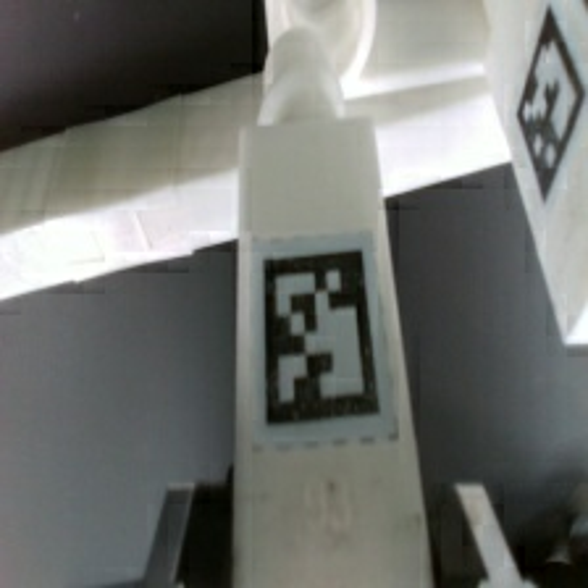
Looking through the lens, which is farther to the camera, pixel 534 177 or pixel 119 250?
pixel 119 250

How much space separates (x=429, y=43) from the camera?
0.497 feet

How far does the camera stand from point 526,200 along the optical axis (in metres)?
0.12

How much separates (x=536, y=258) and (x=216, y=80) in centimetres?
18.1

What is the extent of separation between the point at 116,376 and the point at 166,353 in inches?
1.43

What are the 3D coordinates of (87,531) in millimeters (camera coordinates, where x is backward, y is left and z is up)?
(-371, 187, -122)

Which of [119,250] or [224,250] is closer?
[119,250]

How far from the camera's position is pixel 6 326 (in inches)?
9.18

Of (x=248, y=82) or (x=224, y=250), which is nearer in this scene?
(x=248, y=82)

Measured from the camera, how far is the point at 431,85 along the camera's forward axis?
0.15 meters

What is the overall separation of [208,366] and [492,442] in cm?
22.3

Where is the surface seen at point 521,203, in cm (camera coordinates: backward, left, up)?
(-21.2, -11.3, 2.5)

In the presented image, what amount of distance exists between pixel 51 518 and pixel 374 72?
13.69 inches

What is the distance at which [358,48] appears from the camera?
0.458 ft

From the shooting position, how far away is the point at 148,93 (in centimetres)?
17.1

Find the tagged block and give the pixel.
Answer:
(324,316)

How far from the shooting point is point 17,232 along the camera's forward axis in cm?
16.5

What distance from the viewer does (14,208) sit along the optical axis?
0.17m
